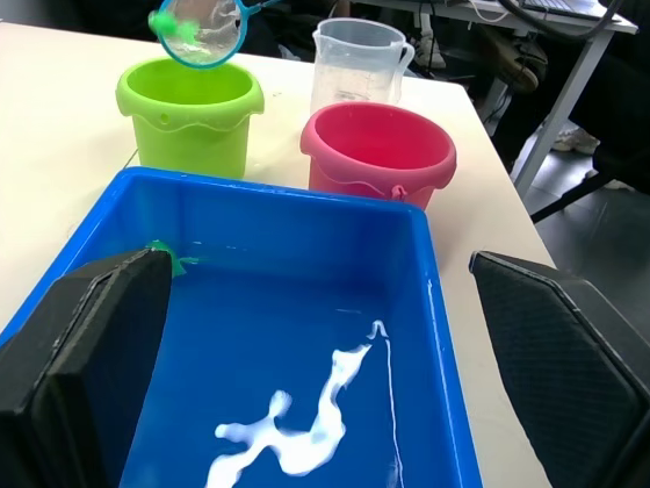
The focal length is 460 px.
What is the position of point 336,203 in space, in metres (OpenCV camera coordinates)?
(0.006, -0.025, 0.284)

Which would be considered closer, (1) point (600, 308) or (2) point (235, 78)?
(1) point (600, 308)

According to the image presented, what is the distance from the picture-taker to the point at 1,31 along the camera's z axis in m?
0.66

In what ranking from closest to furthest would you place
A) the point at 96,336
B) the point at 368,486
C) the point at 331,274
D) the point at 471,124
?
1. the point at 96,336
2. the point at 368,486
3. the point at 331,274
4. the point at 471,124

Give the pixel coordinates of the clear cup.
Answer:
(359, 63)

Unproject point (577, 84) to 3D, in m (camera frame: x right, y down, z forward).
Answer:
(0.619, -0.392, 1.129)

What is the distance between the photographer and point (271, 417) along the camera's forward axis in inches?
9.18

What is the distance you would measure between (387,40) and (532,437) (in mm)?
450

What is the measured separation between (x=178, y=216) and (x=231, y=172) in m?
0.08

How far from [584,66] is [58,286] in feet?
4.25

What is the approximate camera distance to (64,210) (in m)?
0.36

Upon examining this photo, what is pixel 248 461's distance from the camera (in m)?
0.22

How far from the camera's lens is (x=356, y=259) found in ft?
0.99

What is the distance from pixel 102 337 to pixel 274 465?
17.9 centimetres

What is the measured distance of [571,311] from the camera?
0.07 metres

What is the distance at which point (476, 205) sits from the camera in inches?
17.67

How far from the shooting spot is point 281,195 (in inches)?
11.19
